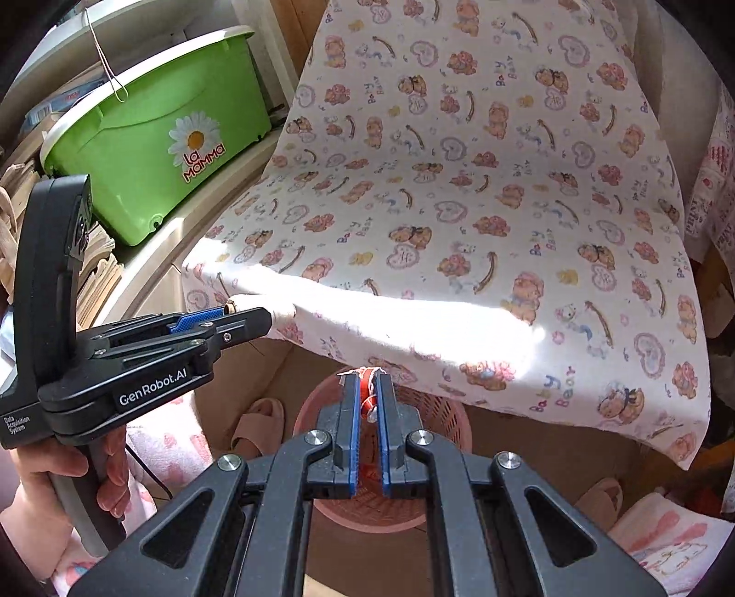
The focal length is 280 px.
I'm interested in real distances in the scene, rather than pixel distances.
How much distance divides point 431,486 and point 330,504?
1.107ft

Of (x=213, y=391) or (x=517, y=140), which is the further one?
(x=213, y=391)

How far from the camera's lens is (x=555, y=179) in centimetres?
25.0

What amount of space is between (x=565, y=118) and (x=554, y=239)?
16.2cm

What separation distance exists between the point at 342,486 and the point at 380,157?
0.380 metres

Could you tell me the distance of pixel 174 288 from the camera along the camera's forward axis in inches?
14.94

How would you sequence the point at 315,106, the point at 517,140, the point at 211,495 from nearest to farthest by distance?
the point at 211,495, the point at 517,140, the point at 315,106

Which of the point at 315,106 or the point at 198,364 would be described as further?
the point at 315,106

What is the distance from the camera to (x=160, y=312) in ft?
1.194

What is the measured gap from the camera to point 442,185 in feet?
0.903

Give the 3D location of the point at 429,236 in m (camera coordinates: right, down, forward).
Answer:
(0.052, -0.062, 0.232)

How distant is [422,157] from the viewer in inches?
12.68

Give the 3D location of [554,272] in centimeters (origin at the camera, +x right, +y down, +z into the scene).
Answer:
(14.3, -2.8, 18.1)

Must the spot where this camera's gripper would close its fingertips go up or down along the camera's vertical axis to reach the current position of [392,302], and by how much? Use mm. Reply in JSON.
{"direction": "up", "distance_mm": 41}

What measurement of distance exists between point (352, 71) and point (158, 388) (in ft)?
1.236

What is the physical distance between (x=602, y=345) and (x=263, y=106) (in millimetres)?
671

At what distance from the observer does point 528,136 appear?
24.3cm

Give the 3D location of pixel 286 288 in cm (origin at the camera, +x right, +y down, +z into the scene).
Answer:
(-6.9, -1.8, 23.2)

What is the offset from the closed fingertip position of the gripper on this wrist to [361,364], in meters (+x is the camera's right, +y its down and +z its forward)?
(-0.006, 0.006, 0.085)

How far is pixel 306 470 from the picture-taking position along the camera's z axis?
0.068m

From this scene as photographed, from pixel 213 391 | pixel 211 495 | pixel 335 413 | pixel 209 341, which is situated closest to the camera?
pixel 211 495

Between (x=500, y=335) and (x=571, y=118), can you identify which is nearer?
(x=500, y=335)

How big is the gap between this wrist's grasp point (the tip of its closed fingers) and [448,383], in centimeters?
6.8

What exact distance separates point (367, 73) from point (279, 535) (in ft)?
1.339

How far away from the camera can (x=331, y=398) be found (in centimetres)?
41.8

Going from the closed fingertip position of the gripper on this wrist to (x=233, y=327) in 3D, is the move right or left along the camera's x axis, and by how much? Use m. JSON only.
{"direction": "left", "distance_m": 0.078}

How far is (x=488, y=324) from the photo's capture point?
171 millimetres
